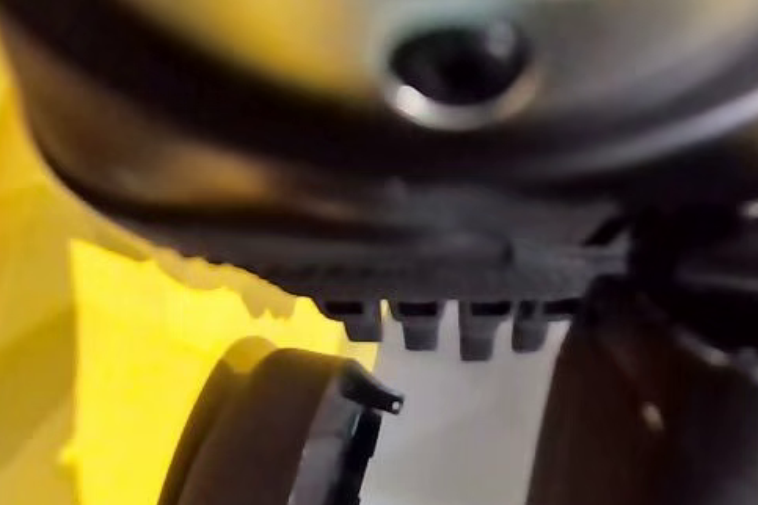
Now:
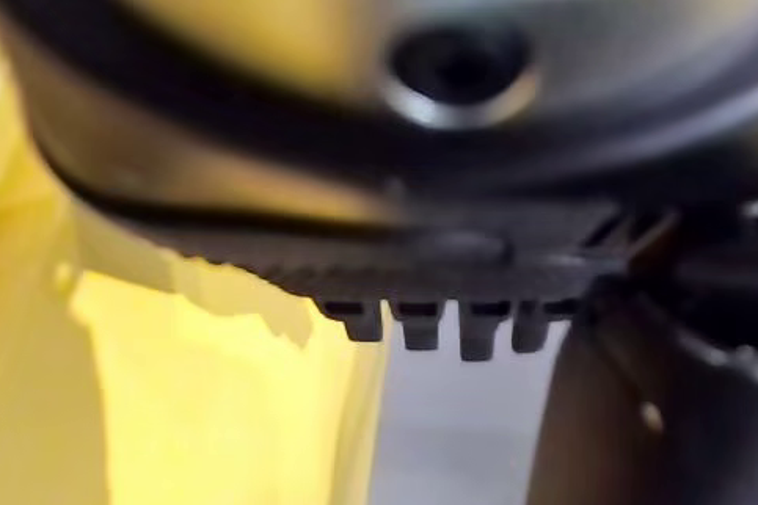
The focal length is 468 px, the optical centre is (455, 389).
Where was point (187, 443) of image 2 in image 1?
hidden
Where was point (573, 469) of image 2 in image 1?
on the gripper
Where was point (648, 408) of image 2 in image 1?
on the gripper
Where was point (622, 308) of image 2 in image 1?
on the gripper
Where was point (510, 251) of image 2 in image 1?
on the gripper
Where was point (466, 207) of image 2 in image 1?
on the gripper
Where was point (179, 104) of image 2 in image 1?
on the gripper
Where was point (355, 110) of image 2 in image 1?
on the gripper
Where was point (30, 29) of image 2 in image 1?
on the gripper
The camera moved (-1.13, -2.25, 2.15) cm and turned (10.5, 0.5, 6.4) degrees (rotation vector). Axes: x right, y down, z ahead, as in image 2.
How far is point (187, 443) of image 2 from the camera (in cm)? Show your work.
In image 1: hidden, so can't triangulate
Estimated depth ≈ 15.0 cm
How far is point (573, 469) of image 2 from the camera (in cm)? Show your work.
In image 1: it moves with the camera, so can't triangulate
Estimated depth ≈ 5.9 cm
